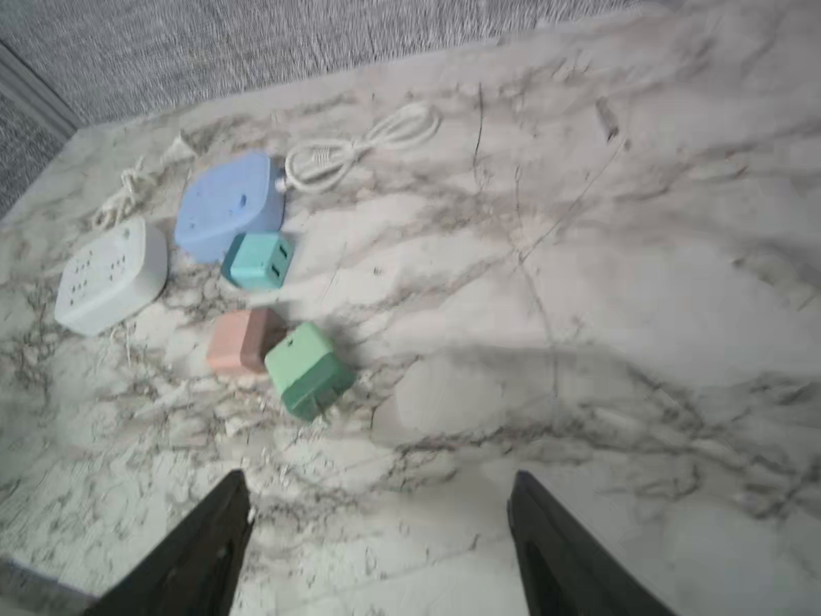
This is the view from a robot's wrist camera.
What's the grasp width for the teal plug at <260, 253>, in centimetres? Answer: 5.0 centimetres
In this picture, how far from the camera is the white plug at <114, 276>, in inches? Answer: Maybe 12.3 inches.
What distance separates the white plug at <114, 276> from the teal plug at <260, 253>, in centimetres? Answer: Best guess: 15.3 centimetres.
